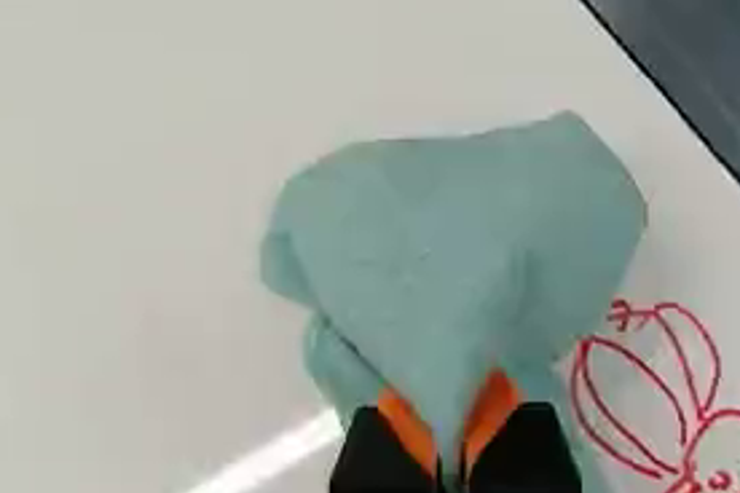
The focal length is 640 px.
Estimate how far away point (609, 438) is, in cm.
28.0
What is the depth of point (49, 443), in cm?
36.4
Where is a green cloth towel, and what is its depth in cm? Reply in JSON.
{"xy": [454, 261], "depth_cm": 17.7}
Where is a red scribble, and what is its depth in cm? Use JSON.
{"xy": [668, 462], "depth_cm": 27.1}
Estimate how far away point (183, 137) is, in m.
0.385
